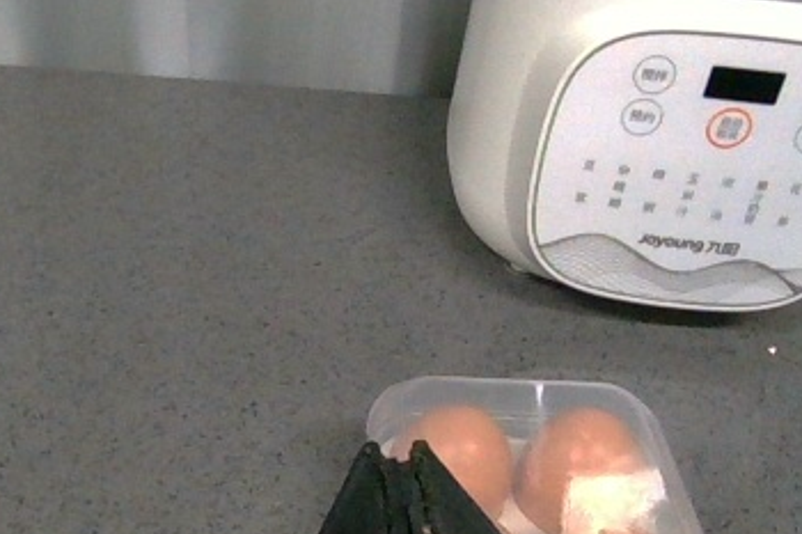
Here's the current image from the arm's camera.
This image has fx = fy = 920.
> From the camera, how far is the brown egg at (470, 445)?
29.8 centimetres
